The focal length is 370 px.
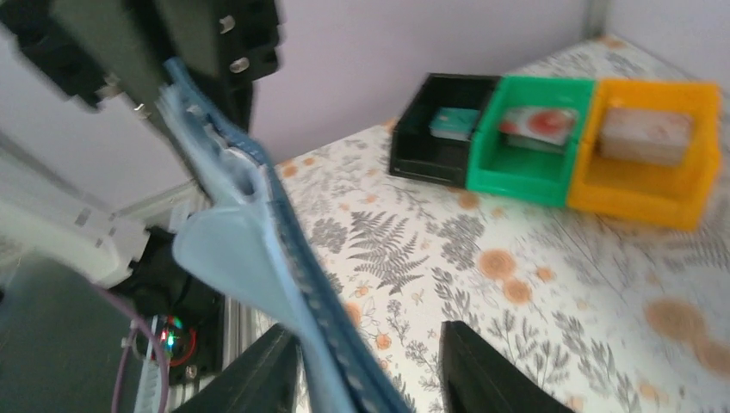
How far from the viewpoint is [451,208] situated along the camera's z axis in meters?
0.514

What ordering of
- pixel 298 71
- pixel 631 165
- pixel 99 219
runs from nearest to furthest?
pixel 99 219 < pixel 631 165 < pixel 298 71

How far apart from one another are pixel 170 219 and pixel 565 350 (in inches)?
25.75

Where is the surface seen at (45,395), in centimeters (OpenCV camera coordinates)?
(-44.5, 25.7, 50.8)

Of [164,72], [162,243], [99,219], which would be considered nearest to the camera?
[164,72]

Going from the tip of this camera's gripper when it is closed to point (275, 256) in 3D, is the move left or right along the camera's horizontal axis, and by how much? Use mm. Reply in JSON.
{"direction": "left", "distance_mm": 20}

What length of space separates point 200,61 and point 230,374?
10.4cm

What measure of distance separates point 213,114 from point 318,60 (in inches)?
22.36

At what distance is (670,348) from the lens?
1.117 feet

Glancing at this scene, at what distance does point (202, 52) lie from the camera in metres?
0.124

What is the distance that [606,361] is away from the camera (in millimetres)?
348

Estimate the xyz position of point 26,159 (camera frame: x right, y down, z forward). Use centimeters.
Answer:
(-57.3, -8.5, 61.6)

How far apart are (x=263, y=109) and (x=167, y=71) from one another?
0.560 meters

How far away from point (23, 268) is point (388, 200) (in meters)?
0.729

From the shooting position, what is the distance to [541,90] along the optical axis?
518 mm

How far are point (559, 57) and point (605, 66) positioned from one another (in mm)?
79

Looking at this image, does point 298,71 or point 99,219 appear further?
point 298,71

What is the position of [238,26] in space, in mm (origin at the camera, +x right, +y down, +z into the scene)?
(-58, -83, 165)

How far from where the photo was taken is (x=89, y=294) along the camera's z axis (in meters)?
0.610

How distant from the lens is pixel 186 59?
0.124 metres

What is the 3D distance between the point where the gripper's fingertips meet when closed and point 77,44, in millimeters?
162

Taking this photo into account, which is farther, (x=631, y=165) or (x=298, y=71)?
(x=298, y=71)

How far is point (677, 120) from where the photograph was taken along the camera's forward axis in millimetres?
442

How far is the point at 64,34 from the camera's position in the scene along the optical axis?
0.138m

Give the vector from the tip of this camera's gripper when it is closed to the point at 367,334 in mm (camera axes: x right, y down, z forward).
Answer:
(-1, 113, 340)

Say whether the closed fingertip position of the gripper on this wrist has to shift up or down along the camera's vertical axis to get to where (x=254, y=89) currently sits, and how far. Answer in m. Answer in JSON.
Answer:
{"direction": "up", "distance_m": 0.088}
